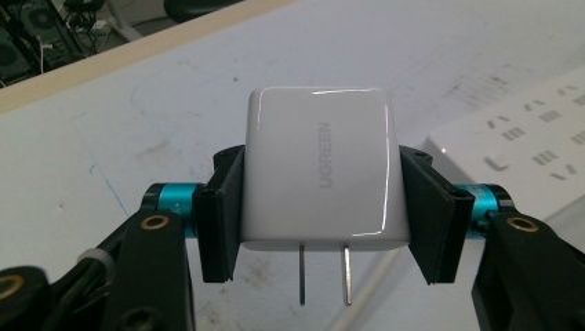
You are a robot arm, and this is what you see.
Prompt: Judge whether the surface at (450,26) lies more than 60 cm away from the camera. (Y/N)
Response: N

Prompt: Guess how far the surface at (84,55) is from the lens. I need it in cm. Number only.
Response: 134.2

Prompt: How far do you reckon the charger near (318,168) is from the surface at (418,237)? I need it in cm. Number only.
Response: 3.5

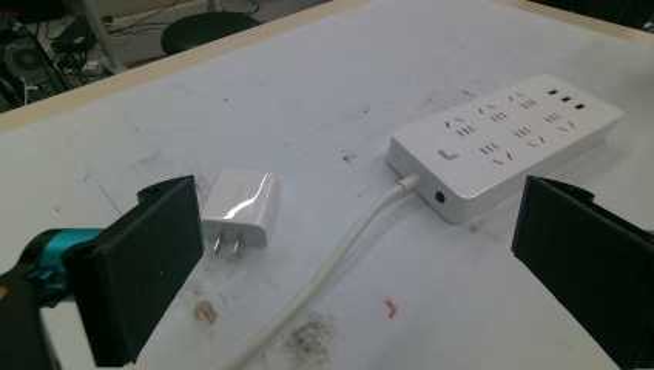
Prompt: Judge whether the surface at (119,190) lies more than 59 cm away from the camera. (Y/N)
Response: N

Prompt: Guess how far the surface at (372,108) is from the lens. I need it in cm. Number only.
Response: 35.4

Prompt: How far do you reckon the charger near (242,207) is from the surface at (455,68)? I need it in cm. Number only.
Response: 33.2

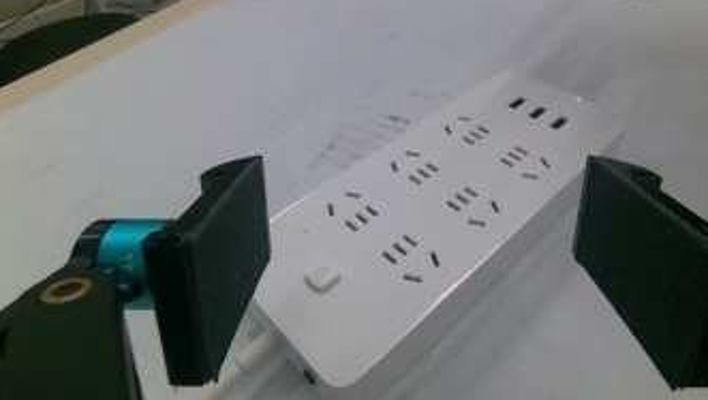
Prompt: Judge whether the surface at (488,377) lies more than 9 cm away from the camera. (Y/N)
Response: Y

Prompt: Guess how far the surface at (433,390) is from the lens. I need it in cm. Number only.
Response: 19.0

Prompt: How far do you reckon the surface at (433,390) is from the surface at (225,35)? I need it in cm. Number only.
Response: 35.9

